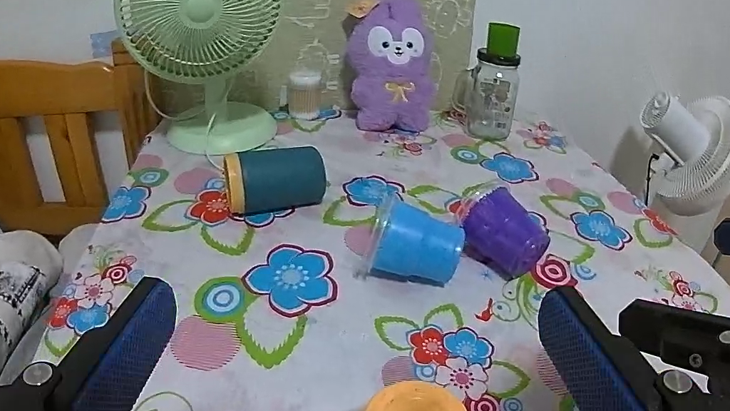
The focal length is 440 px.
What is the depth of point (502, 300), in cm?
37.3
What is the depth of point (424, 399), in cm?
19.3
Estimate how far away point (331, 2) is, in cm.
71.1
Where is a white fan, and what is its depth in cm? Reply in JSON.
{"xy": [700, 150], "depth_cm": 72.6}
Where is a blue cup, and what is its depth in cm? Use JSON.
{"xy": [415, 247], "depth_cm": 36.7}
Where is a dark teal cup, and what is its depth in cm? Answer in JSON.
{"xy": [276, 179], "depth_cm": 46.7}
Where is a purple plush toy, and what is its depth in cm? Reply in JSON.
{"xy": [393, 68], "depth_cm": 67.5}
